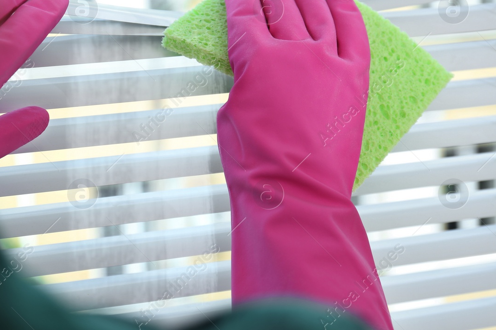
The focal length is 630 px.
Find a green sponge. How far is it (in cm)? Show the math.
Location: (388, 69)
Endpoints: (179, 18), (430, 100)
Size in the image = sqrt((430 - 179)**2 + (100 - 18)**2) = 264 px
True size ~ 17.5 cm
Depth = focal length * true size / size in the image = 630 * 17.5 / 264 = 41.8 cm
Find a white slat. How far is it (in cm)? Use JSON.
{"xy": [220, 84], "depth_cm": 42.8}
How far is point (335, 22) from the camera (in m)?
0.42
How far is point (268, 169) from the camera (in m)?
0.39
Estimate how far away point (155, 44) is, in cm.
42.3
